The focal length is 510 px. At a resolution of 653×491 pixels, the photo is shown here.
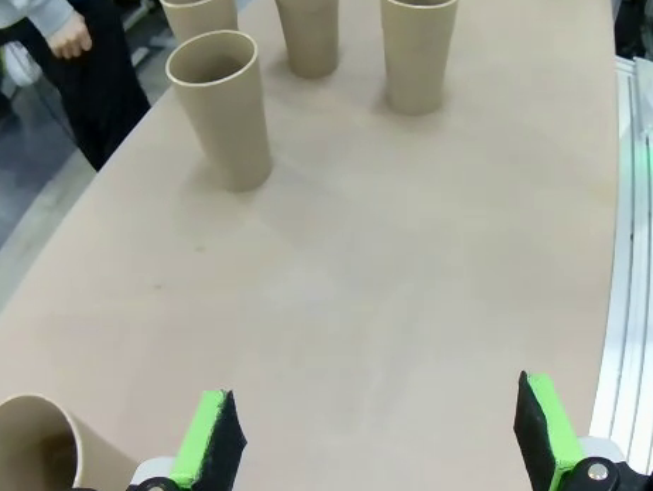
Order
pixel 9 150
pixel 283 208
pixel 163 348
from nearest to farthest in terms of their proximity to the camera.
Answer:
pixel 163 348 < pixel 283 208 < pixel 9 150

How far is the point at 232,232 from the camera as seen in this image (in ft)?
1.754

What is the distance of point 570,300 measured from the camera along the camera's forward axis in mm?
463

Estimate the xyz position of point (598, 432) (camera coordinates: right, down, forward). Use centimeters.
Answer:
(31.9, 22.0, 51.7)

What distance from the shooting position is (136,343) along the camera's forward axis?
0.469 metres

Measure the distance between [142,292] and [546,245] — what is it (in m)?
0.419

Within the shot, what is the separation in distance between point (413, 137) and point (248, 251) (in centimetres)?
23.8

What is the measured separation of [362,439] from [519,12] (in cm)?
70.5

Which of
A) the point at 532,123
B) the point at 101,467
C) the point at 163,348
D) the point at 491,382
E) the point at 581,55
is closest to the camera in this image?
the point at 101,467

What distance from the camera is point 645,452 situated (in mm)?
494

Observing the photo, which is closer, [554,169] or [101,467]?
[101,467]

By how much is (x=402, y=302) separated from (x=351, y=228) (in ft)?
0.322

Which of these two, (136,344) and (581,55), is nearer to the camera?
(136,344)

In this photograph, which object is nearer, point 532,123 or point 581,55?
point 532,123

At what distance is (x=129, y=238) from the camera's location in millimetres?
539

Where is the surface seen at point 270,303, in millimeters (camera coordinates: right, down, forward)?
(-53, 55, 485)

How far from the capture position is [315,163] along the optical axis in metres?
0.582

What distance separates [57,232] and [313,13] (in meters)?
0.404

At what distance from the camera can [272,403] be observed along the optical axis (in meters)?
0.430

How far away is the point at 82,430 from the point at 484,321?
13.80 inches

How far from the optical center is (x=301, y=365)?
0.448m

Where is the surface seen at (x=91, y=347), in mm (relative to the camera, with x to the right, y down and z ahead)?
(-234, 102, 468)

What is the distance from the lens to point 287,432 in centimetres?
41.5
